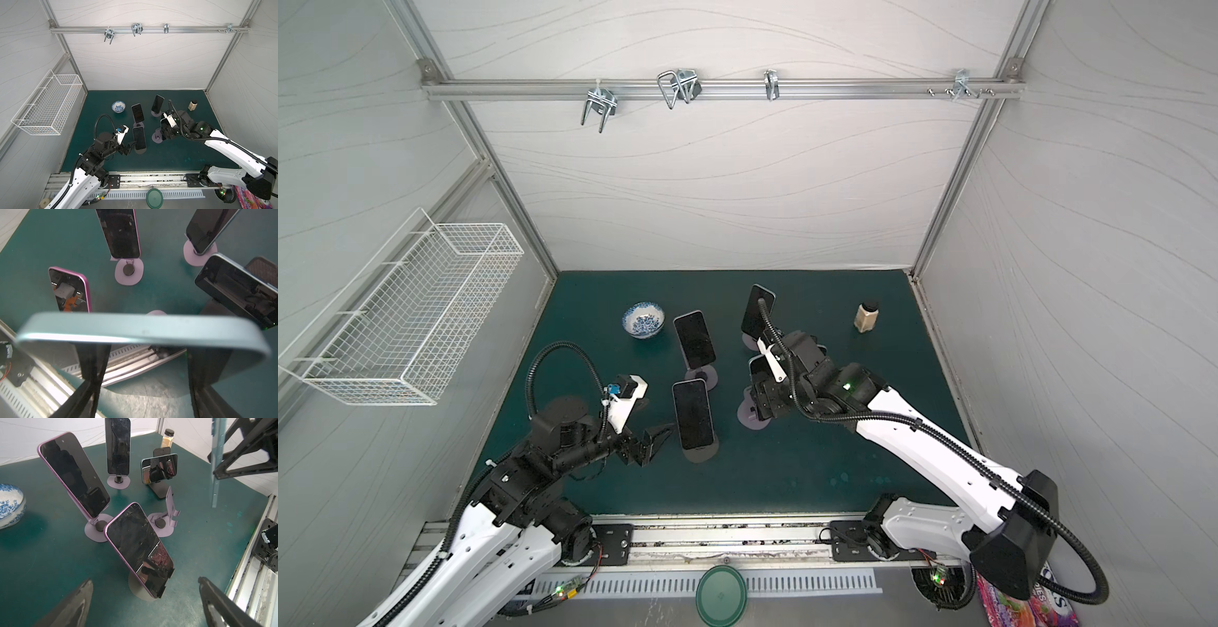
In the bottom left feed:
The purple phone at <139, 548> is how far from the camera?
Around 18.2 cm
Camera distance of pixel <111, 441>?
Around 33.6 cm
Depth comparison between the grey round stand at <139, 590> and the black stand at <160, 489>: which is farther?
The black stand
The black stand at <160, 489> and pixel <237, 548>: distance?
Around 30.3 cm
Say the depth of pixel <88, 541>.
Around 30.6 cm
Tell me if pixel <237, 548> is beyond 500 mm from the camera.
No
